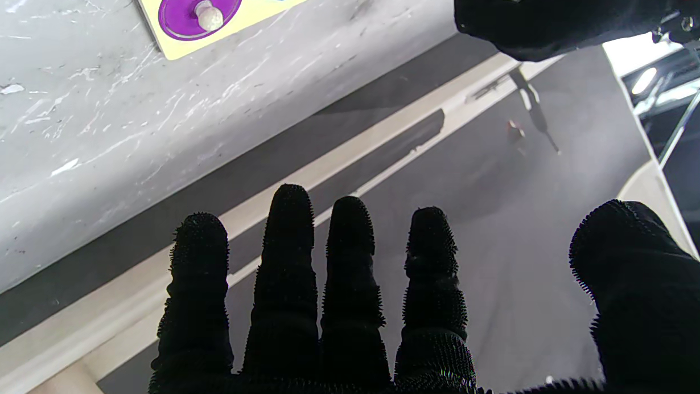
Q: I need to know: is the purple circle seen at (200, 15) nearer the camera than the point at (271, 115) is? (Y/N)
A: Y
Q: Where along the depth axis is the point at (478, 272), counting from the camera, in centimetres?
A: 67.1 cm
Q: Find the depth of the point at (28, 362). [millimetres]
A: 348 mm
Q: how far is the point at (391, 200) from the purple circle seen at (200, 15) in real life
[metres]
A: 0.482 m
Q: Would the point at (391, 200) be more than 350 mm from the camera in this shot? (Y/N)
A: Y
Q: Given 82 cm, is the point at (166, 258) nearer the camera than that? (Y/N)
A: Y
